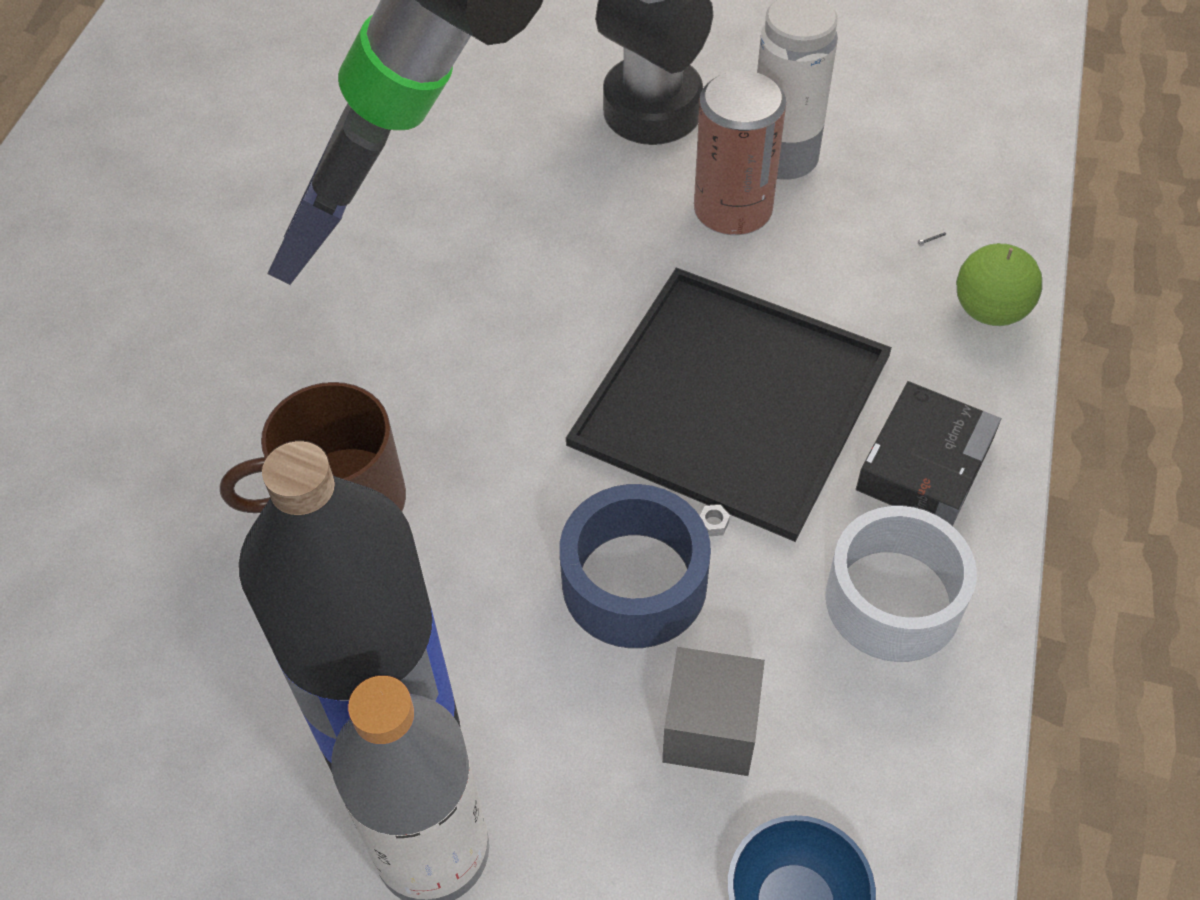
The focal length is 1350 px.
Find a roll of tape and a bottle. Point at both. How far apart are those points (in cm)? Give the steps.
Roll of tape: pixel (918, 544), depth ~ 92.3 cm
Bottle: pixel (411, 791), depth ~ 67.8 cm
Offset across the image ~ 33.0 cm
Depth offset = 92.3 - 67.8 = 24.5 cm
Straight-line distance = sqrt(offset across the image**2 + depth offset**2) = sqrt(33.0**2 + 24.5**2) = 41.1 cm
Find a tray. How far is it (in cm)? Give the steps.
Location: (731, 402)
Edge pixels: (621, 351), (843, 445)
Size in pixels = sqrt((843 - 621)**2 + (445 - 351)**2) = 241 px
True size ~ 18.3 cm
Distance from the camera = focal length * true size / size in pixels = 1350 * 18.3 / 241 = 102.5 cm
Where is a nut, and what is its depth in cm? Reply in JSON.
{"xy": [718, 514], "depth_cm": 95.5}
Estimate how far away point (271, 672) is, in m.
0.90
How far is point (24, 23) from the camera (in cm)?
225.5
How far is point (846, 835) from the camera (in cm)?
79.4
